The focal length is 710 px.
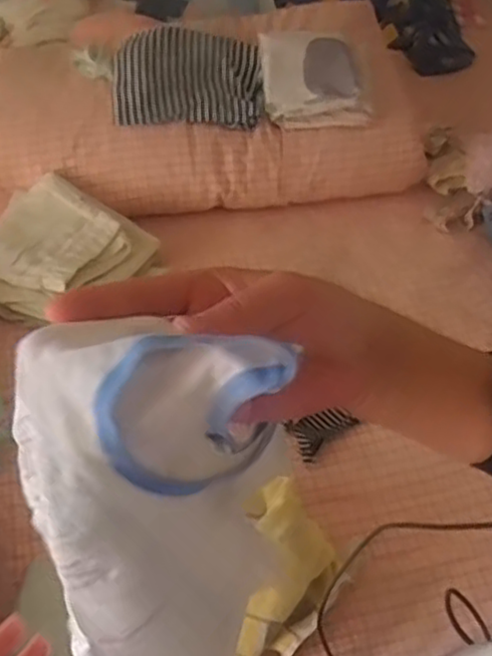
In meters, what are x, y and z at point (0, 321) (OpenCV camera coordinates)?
(-0.382, -0.010, 1.113)

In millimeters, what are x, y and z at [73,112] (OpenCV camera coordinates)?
(-297, -372, 1226)

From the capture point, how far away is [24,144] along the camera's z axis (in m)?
1.208

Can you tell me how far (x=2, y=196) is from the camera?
1213 mm

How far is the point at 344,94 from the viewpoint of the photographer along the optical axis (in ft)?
4.064

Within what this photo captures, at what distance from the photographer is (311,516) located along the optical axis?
36.63 inches

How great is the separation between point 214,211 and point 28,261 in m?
0.343

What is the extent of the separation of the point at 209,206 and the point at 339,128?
10.65 inches

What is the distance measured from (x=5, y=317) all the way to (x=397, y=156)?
29.27 inches

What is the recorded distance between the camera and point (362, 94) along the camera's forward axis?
4.081ft

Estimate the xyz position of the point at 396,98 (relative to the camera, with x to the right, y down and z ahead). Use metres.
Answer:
(0.292, -0.446, 1.367)

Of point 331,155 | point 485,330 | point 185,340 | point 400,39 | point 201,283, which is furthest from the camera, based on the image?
point 400,39

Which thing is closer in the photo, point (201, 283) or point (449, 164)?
point (201, 283)

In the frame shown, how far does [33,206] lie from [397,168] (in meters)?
0.652

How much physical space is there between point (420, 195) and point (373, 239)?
13.3cm

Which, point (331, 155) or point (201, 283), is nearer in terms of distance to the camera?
point (201, 283)

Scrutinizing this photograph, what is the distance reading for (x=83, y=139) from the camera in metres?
1.208

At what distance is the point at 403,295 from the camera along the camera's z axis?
118.7 cm

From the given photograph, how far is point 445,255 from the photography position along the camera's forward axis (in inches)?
49.61

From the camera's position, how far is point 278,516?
2.648 ft

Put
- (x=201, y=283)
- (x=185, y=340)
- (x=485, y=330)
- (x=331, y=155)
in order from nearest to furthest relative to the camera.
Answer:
(x=185, y=340) < (x=201, y=283) < (x=485, y=330) < (x=331, y=155)

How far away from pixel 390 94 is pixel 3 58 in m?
0.760

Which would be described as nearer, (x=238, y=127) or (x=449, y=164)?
(x=238, y=127)
